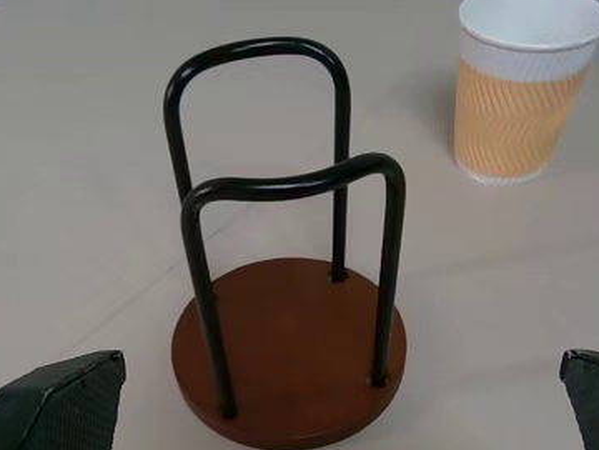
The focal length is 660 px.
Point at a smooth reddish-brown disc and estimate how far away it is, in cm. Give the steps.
Position in the image: (297, 329)
Edges: (172, 354), (405, 354)
Apparent size = 405 - 172 = 233 px
Physical size ≈ 10.3 cm
Distance from the camera = focal length * physical size / apparent size = 660 * 10.3 / 233 = 29.2 cm
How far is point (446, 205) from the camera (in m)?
0.37
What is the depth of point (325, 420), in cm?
26.7
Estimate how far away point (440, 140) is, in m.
0.41
